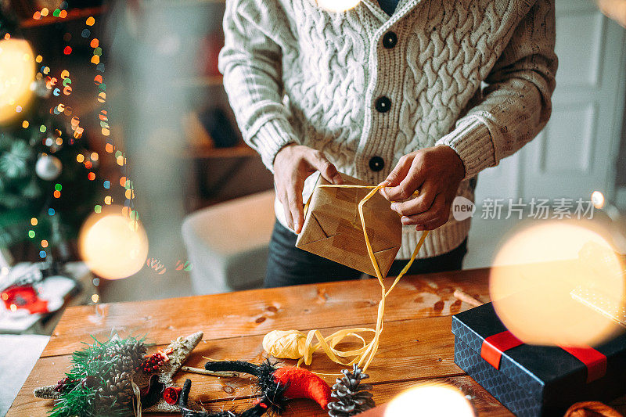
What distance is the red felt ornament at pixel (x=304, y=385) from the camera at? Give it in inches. That's 26.8 inches.
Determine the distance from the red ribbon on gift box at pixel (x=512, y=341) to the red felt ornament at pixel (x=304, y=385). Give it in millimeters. Estimated: 256 millimeters.
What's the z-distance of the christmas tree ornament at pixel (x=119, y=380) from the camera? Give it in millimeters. Around 682 millimeters.
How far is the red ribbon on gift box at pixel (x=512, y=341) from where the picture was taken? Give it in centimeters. Roughly 67.1 centimeters from the viewpoint.
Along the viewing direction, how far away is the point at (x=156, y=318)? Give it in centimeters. Maybe 86.7 centimeters.
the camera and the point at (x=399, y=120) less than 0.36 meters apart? No
